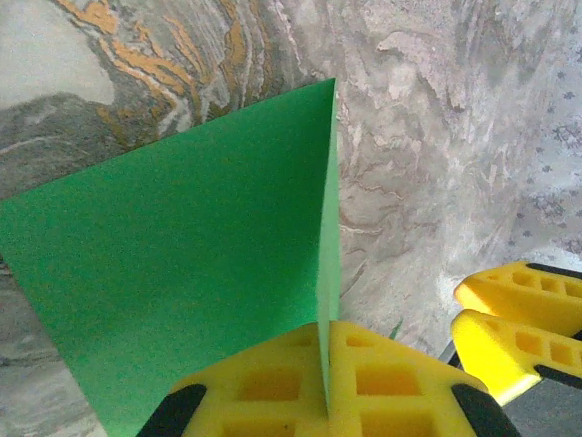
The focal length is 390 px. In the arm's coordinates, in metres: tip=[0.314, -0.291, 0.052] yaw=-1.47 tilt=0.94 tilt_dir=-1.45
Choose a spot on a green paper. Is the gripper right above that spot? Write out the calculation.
Green paper: at (172, 256)
Where the gripper would land: (236, 295)
Offset right in the image: about -0.015 m
Offset up in the image: about 0.021 m
Image right, in the arm's axes = (cos(yaw), sin(yaw)) = (cos(-1.47), sin(-1.47)) = (0.101, -0.995)
Image up, in the arm's axes = (-sin(yaw), cos(yaw)) = (0.995, 0.101)
Move = offset right * image right + offset up * image up = -0.015 * (0.101, -0.995) + 0.021 * (0.995, 0.101) = (0.019, 0.017) m
New position = tip + move = (0.314, -0.291) + (0.019, 0.017) = (0.333, -0.274) m
Length of the move = sqrt(0.019^2 + 0.017^2) = 0.025 m
Lined up (within 0.02 m)? 0.025 >= 0.02, so no
